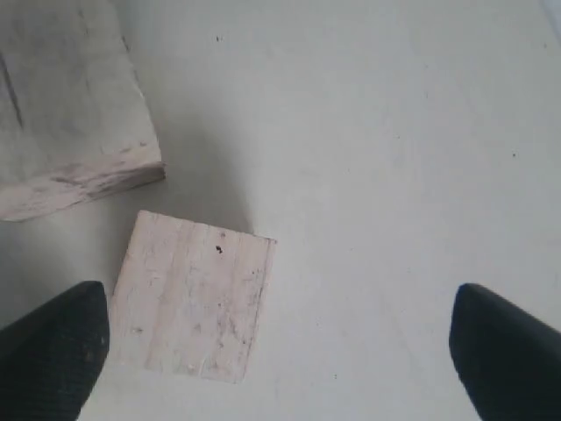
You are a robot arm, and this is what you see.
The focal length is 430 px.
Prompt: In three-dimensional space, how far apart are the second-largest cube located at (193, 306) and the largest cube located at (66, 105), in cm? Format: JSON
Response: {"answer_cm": 8.8}

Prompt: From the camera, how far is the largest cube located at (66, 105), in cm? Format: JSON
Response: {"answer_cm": 16.0}

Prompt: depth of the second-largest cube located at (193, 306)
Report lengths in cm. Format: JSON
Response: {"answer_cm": 16.3}

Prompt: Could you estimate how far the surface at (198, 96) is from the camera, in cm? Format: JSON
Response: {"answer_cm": 25.2}

